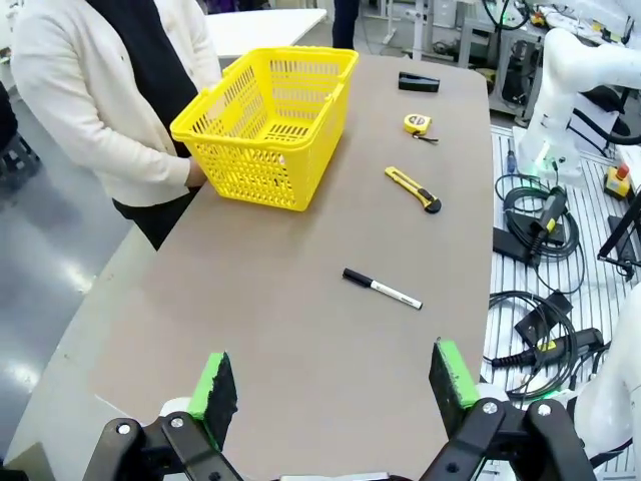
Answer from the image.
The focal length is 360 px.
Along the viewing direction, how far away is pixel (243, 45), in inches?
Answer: 49.8 in
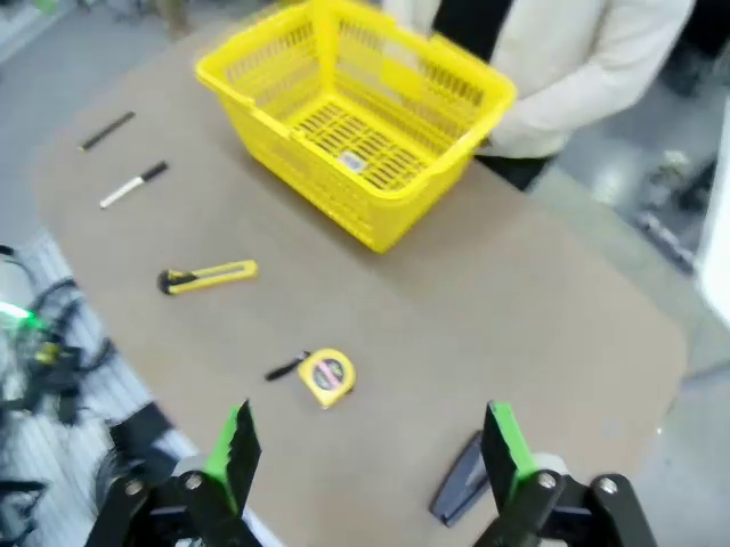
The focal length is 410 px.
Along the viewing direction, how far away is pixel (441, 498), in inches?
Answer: 16.2 in
